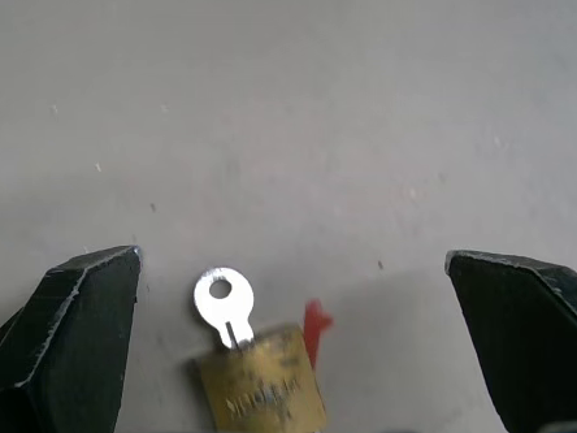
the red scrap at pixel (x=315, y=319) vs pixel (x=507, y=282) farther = the red scrap at pixel (x=315, y=319)
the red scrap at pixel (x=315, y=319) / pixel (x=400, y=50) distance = 8 cm
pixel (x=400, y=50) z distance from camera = 14 cm
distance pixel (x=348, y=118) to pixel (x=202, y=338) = 7 cm
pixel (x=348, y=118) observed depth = 13 cm
